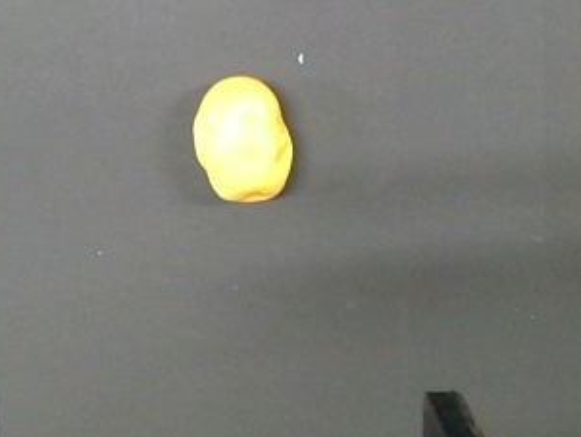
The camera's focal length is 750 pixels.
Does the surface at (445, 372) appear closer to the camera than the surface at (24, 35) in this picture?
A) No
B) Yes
A)
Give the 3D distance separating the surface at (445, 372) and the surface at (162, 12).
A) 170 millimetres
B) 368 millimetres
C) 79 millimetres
B)
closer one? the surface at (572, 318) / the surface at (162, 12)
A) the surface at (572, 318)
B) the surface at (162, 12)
B)
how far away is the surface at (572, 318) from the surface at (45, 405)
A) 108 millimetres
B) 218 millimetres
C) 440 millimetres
C)
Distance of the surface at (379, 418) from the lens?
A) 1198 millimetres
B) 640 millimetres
B)
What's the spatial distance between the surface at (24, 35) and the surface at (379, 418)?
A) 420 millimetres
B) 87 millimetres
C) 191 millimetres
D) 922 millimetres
A)
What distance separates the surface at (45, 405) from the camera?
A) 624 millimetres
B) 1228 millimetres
A)
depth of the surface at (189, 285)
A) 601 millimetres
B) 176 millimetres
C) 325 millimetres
A)
